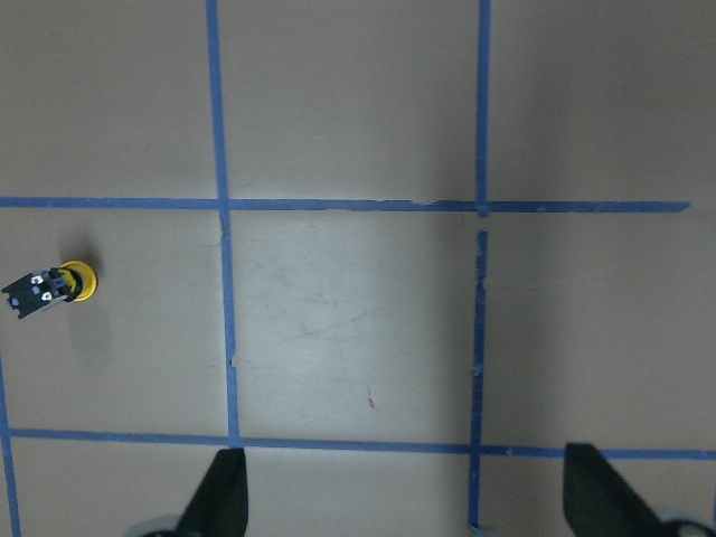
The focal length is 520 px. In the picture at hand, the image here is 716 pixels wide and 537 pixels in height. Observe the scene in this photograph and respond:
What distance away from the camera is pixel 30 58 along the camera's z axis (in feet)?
1.553

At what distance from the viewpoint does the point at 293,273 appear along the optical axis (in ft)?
1.623

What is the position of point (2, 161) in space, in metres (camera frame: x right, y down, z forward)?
(-0.340, -0.103, 0.490)

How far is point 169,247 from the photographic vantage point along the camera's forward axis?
49.6cm

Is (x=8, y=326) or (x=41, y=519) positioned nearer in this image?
(x=8, y=326)

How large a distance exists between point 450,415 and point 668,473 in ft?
0.733

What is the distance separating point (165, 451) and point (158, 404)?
5.1 cm

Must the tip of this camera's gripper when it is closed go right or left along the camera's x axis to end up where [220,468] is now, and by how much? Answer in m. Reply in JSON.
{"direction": "left", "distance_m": 0.048}

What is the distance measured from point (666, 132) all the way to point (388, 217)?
25.6 cm

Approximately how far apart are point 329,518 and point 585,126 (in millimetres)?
454

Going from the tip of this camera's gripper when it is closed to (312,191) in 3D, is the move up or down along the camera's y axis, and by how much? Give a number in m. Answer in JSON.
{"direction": "up", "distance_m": 0.131}

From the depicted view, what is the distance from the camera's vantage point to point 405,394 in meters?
0.509

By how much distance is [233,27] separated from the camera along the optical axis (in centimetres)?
46.1

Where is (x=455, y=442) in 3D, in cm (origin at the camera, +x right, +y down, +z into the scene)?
(9.4, 17.1, 51.5)

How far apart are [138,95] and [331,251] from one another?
8.93 inches

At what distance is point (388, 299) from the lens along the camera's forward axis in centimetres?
49.5

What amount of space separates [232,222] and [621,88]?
37.0cm

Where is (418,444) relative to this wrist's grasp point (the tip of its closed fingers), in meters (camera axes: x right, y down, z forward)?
(0.045, 0.116, 0.357)

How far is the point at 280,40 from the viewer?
46.1 centimetres

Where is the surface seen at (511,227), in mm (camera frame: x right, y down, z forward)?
(139, -40, 478)

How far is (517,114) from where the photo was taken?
1.516 feet

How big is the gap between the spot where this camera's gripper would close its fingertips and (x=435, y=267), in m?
0.338

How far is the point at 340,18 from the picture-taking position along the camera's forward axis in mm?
456

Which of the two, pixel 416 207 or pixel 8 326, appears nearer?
pixel 416 207

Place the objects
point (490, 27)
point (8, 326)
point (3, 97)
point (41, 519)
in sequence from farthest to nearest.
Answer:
1. point (41, 519)
2. point (8, 326)
3. point (3, 97)
4. point (490, 27)

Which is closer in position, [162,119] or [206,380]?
[162,119]

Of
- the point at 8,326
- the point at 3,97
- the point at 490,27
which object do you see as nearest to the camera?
the point at 490,27
